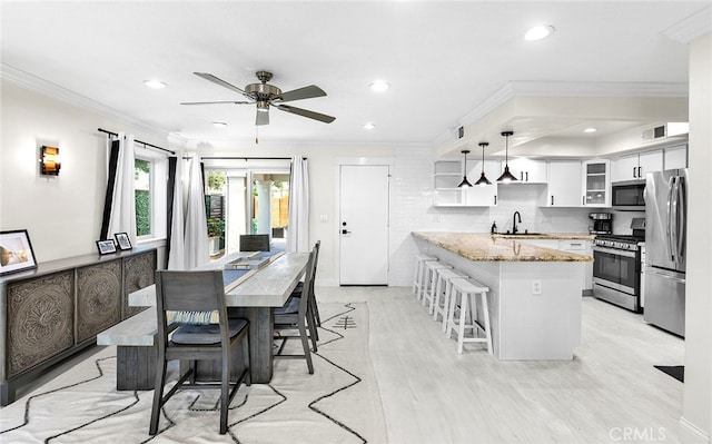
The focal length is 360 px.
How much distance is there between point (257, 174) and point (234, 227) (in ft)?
3.23

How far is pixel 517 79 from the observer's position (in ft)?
9.88

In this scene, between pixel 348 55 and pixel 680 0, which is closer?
pixel 680 0

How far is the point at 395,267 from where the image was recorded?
6043 millimetres

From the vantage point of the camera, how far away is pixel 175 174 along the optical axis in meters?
5.25

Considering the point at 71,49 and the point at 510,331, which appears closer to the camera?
the point at 71,49

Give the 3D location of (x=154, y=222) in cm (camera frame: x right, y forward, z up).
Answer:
(-288, 520, 0)

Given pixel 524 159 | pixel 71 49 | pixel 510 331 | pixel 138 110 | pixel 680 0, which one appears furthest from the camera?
pixel 524 159

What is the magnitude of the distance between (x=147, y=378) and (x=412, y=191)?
14.8ft

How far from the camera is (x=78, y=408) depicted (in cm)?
231

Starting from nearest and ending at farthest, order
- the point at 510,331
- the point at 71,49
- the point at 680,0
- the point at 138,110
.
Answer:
the point at 680,0
the point at 71,49
the point at 510,331
the point at 138,110

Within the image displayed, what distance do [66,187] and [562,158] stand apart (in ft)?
20.7

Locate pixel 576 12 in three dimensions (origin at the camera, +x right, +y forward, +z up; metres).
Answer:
(1.21, 2.00, 1.15)

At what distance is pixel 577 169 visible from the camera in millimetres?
5594

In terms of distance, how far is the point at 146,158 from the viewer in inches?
199

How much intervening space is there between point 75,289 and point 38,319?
0.38 metres

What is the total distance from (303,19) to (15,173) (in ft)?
8.79

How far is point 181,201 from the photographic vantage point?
5.36 meters

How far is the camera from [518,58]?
8.54 feet

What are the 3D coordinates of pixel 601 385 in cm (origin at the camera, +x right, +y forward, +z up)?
(176, 262, -118)

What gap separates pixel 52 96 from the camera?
3.27 metres

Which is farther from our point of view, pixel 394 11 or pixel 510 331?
pixel 510 331

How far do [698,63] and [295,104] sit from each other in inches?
122
